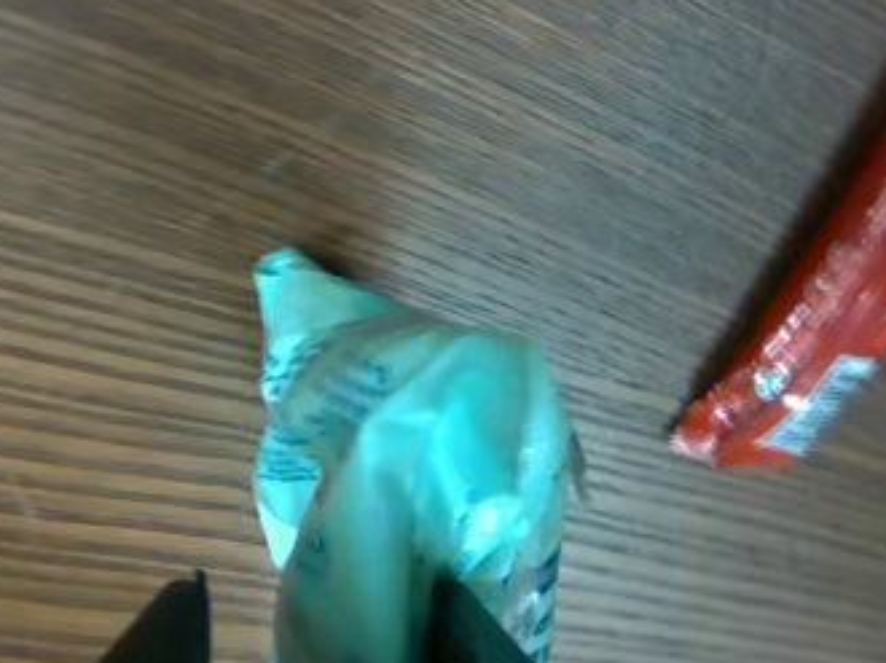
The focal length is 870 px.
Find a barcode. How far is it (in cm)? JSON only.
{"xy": [812, 417], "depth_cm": 19.3}
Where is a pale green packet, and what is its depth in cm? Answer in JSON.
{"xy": [417, 463], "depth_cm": 8.7}
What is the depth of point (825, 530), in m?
0.236
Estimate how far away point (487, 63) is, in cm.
15.1
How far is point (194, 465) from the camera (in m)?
0.195
